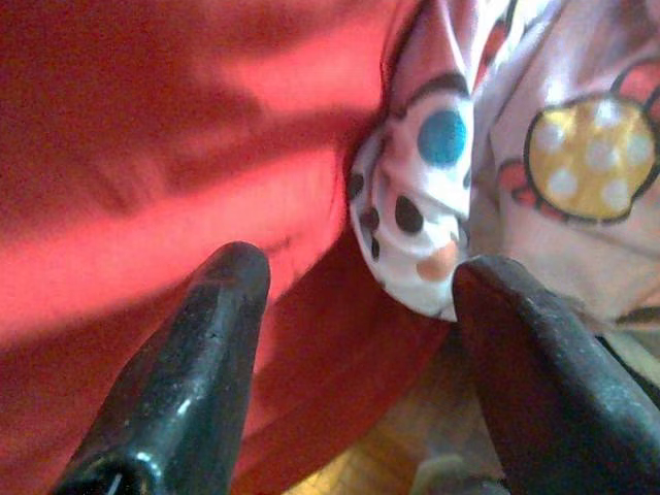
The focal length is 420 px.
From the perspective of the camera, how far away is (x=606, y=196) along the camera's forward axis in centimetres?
20.9

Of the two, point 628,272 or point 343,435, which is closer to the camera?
point 628,272

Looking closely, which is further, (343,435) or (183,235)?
(343,435)

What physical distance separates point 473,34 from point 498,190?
85mm

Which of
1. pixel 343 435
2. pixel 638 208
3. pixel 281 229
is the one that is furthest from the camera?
pixel 343 435

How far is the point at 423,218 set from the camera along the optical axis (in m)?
0.221

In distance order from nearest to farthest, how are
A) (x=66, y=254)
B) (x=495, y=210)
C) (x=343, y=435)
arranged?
(x=66, y=254) → (x=495, y=210) → (x=343, y=435)

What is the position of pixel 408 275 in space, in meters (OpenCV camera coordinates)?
(0.046, 0.017, 0.238)

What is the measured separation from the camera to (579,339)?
6.3 cm

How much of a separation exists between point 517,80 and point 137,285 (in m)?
0.220

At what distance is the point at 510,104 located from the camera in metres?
0.230

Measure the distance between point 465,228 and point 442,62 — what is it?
0.296 ft

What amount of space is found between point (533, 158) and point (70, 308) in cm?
22.1

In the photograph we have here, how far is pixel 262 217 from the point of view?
5.85 inches

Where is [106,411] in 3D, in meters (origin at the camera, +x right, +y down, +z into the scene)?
(-0.031, 0.023, 0.057)

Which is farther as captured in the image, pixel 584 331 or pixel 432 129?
pixel 432 129

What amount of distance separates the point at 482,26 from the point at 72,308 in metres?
0.220

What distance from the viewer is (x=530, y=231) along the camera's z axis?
229 mm

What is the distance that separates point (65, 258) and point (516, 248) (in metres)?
0.219

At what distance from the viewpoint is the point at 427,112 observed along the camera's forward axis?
0.688 feet

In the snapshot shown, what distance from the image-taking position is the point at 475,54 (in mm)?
207

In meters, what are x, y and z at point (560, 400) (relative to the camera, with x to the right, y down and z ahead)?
(0.034, 0.023, 0.060)

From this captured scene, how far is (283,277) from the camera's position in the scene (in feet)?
0.619
